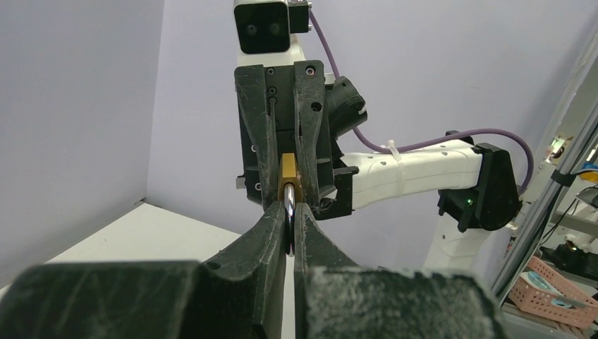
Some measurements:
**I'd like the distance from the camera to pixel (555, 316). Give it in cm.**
84.6

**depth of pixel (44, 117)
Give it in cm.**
55.6

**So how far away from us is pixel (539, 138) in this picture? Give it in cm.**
74.8

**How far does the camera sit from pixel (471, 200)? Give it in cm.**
41.4

